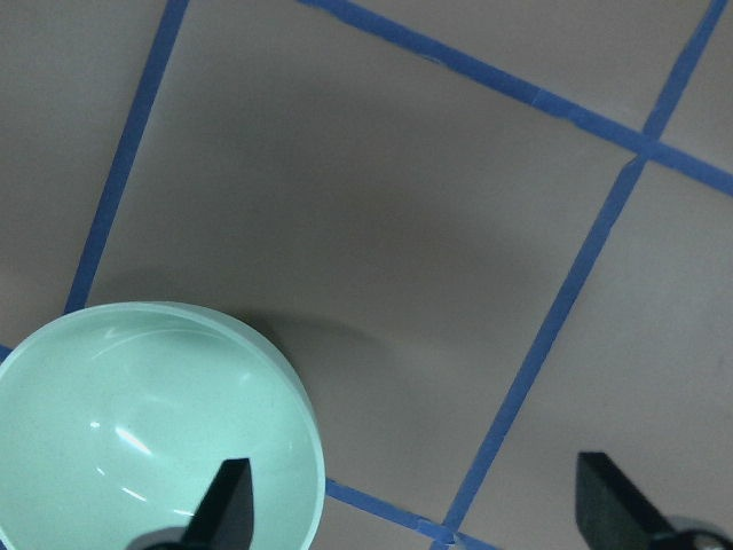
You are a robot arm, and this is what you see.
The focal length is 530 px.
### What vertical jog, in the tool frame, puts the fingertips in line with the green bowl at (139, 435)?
3.9 cm down

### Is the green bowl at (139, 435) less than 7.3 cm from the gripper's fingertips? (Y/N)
N

